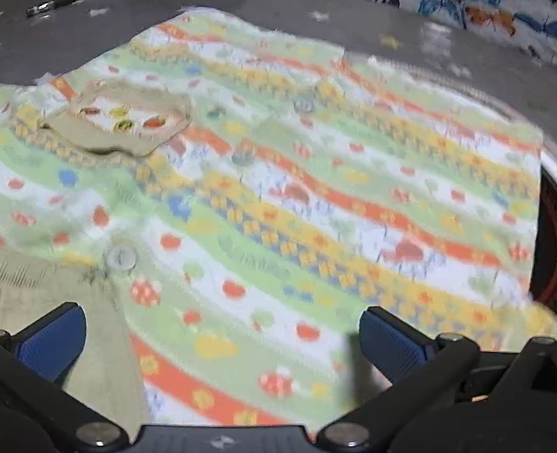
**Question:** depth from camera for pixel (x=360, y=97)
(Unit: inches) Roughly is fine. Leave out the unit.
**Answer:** 12

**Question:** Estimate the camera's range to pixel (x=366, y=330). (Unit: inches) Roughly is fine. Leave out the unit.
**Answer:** 5

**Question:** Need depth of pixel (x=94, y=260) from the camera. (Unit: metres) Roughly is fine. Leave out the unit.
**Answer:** 0.17

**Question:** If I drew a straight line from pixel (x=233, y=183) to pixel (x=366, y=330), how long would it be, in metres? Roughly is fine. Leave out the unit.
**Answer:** 0.11

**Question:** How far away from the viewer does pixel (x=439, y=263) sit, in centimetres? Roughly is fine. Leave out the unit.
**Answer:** 20

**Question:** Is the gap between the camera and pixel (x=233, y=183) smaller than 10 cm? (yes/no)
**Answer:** No.

